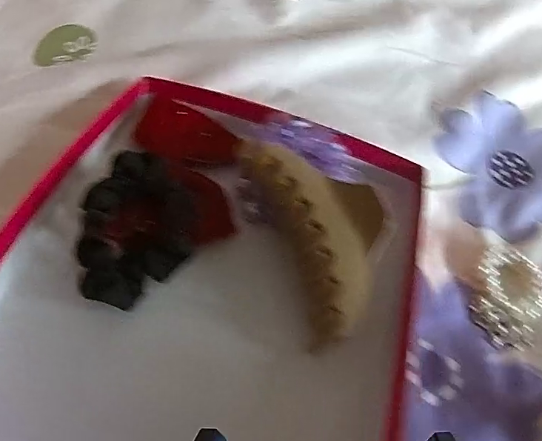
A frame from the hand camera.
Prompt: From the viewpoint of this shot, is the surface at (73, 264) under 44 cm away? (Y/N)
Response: Y

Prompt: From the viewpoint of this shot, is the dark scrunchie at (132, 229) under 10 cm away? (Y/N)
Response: N

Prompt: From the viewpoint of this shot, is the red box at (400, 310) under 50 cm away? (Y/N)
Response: Y

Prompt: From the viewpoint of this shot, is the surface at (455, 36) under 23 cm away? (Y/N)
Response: N

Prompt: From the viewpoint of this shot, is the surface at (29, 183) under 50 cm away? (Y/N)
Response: Y

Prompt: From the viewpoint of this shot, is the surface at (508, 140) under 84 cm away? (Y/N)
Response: Y

